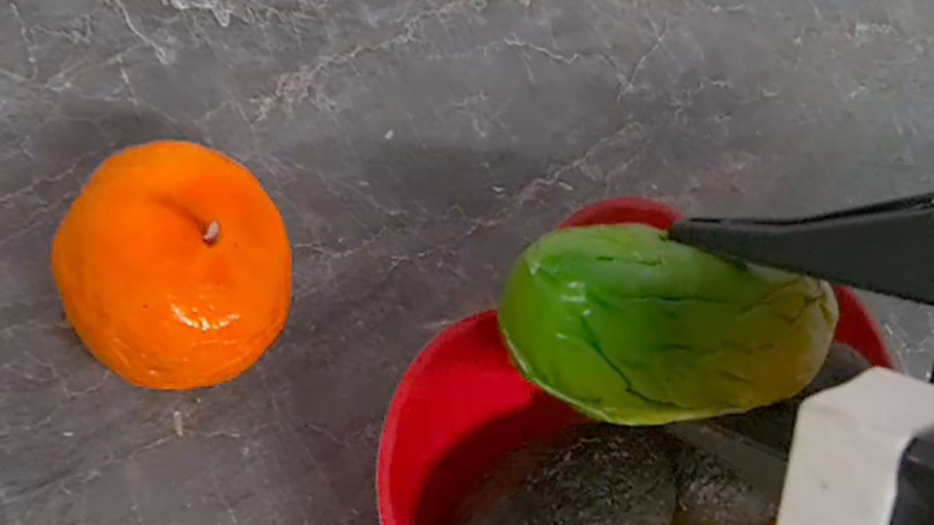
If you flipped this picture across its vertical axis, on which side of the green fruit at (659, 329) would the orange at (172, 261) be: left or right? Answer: right
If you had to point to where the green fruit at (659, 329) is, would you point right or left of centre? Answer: right
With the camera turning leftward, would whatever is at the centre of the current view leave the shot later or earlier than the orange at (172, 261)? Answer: earlier
